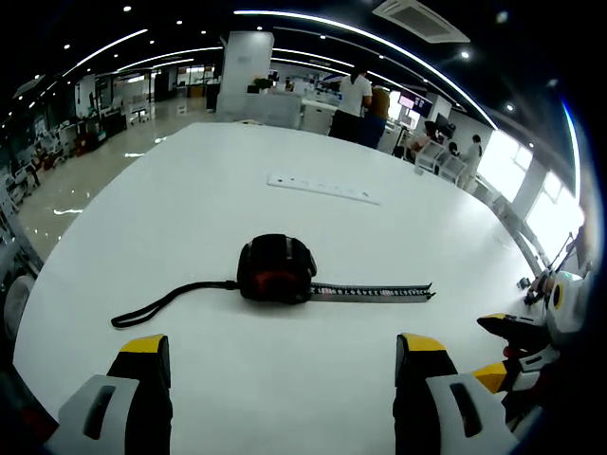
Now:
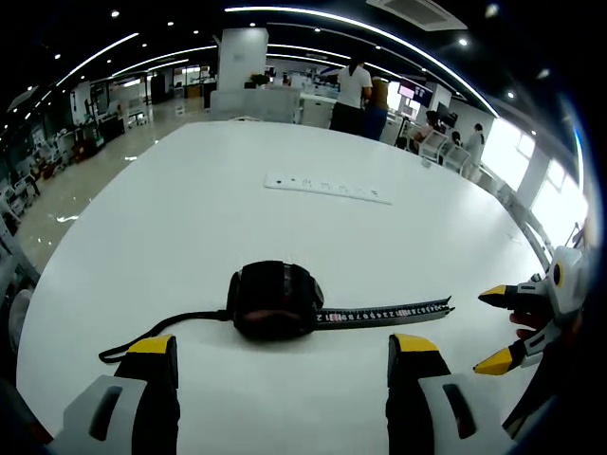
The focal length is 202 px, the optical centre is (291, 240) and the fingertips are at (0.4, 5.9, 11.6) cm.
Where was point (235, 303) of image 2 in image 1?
[247, 265]
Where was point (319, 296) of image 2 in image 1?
[313, 265]
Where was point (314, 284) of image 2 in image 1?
[309, 255]
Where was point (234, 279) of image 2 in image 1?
[245, 249]
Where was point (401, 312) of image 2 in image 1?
[385, 292]
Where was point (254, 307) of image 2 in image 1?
[263, 268]
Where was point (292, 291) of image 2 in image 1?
[293, 258]
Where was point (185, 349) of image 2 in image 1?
[195, 313]
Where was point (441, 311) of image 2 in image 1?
[422, 295]
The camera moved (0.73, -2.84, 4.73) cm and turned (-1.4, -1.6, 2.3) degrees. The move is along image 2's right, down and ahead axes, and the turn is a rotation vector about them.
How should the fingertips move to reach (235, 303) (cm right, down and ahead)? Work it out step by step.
Match in image 1: (247, 265)
Lens distortion: too large to triangulate
Depth ≈ 15.8 cm
Right of the camera ≈ -4.6 cm
Down from the camera ≈ 5.3 cm
From the fingertips = (right, down, depth) - fingertips = (-4.6, 5.3, 15.8) - (0.4, 5.9, 11.6) = (-5.0, -0.6, 4.2) cm
Would the fingertips close on that exact spot? no
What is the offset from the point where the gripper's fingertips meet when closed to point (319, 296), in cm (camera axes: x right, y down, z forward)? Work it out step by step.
Match in image 1: (313, 265)
Lens distortion: small
With the camera's turn undone = (313, 265) rotated by (1.4, 1.6, -2.3) degrees = (320, 259)
Disparity in y = 259 - 296 = -37 px
Pixels from centre = 259 - 240 = 19 px
Depth = (focal length × move down - pixels from centre × move ahead) / disparity = (202 × (-2.84) - 19 × 4.73) / (-37) = (-573.68 - 89.87) / (-37) = -663.55 / (-37) = 17.9 cm
Right of the camera = (x - centre x) × depth / focal length = (319 - 291) × 17.9 / 202 = 2.5 cm
Down from the camera = (y - centre y) × depth / focal length = (296 - 240) × 17.9 / 202 = 5.0 cm
From the fingertips = (right, down, depth) - fingertips = (2.5, 5.0, 17.9) - (0.4, 5.9, 11.6) = (2.1, -0.9, 6.3) cm
Would the fingertips close on that exact spot? no
